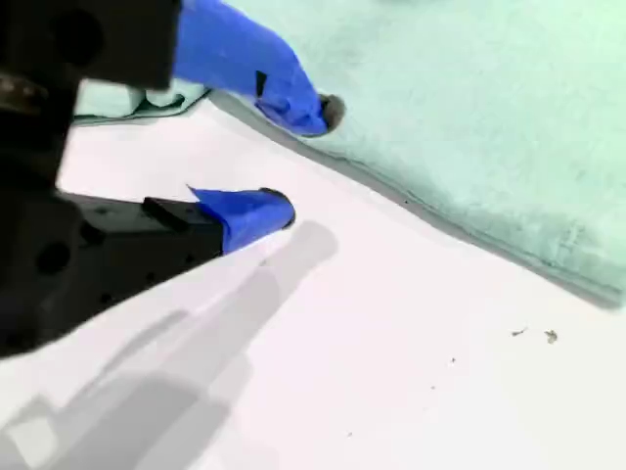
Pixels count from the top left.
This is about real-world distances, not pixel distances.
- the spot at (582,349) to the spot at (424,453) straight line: 0.048 m
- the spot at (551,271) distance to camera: 0.120 m
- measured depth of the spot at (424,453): 0.100 m
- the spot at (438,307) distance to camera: 0.123 m
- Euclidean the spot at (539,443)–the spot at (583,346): 0.028 m
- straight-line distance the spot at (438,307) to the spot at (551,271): 0.033 m
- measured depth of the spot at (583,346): 0.107 m
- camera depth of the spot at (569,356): 0.106 m
